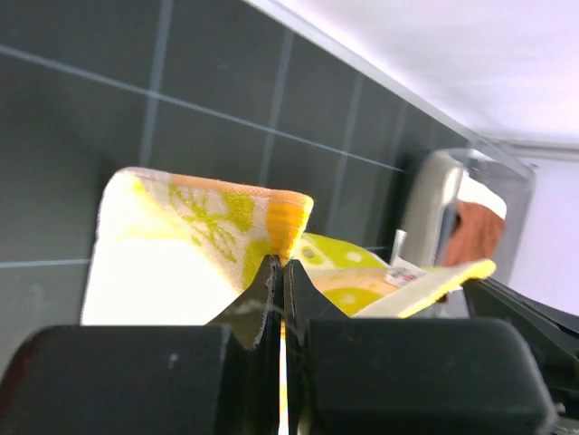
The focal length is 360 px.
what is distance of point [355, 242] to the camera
The camera sees point [355, 242] at a depth of 0.431 m.
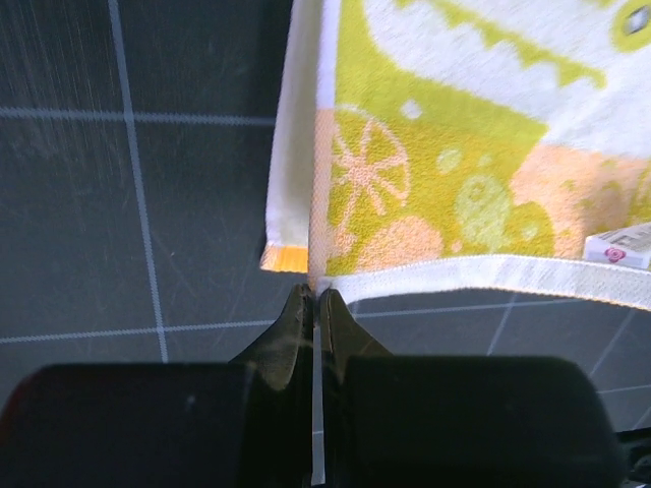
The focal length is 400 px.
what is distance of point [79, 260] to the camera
The camera sees point [79, 260] at a depth of 0.176 m.
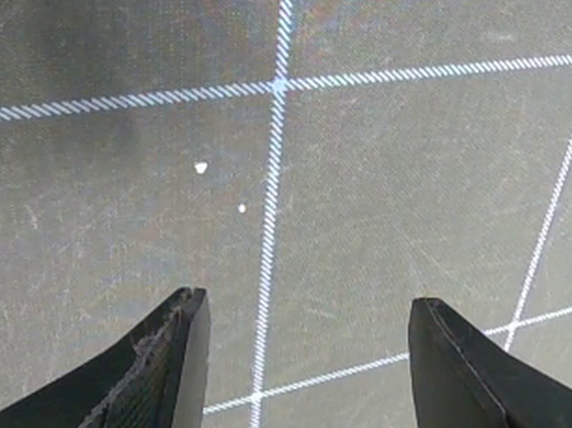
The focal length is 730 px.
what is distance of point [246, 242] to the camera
The camera sees point [246, 242] at a depth of 0.202 m.
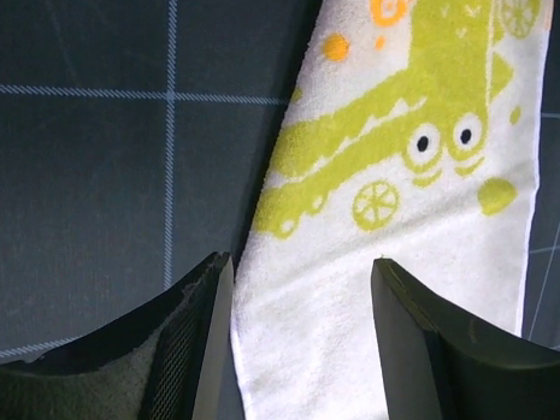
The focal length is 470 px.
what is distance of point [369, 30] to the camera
The camera sees point [369, 30] at a depth of 0.219 m.
